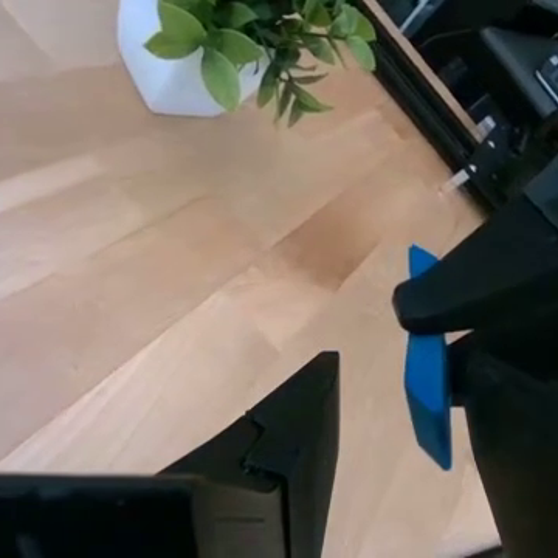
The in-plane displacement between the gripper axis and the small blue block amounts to 6mm right and 5mm up.
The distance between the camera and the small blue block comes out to 99mm.
